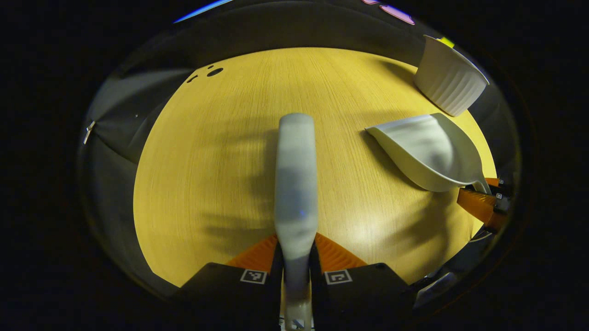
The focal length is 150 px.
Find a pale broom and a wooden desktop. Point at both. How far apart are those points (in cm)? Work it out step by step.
Pale broom: pixel (295, 184), depth ~ 11.2 cm
Wooden desktop: pixel (216, 151), depth ~ 18.2 cm
Gap across the image ~ 11.5 cm
Depth gap = 18.2 - 11.2 = 7.0 cm
Straight-line distance = sqrt(gap across the image**2 + depth gap**2) = sqrt(11.5**2 + 7.0**2) = 13.5 cm
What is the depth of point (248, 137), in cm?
18.8
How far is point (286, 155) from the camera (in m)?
0.12
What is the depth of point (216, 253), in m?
0.14
